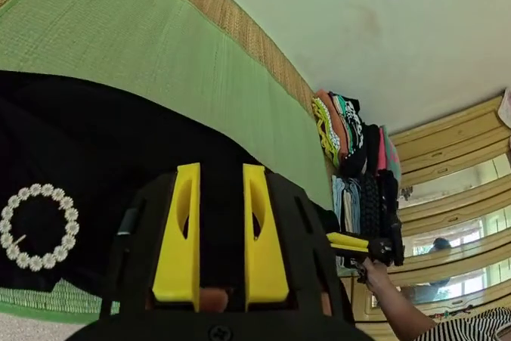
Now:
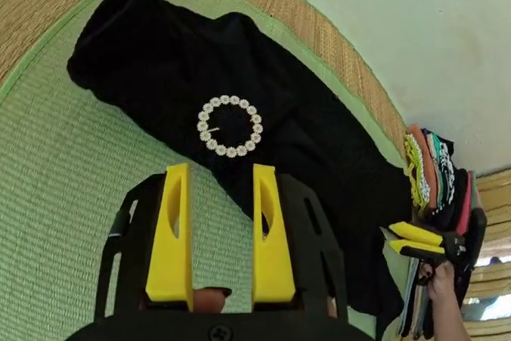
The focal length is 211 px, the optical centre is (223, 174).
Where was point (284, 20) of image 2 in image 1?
[193, 0]
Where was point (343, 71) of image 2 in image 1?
[246, 42]
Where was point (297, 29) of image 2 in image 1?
[205, 8]
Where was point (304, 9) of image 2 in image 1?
out of view
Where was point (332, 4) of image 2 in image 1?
out of view
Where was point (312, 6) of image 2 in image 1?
out of view
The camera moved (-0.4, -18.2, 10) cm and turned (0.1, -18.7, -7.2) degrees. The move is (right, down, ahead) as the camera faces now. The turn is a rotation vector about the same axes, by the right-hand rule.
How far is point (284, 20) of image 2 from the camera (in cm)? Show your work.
Same point in image 1: (193, 0)
Lens distortion: too large to triangulate
Depth ≈ 53.3 cm
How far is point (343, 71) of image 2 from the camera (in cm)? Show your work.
Same point in image 1: (246, 42)
Lens distortion: too large to triangulate
Depth ≈ 65.2 cm
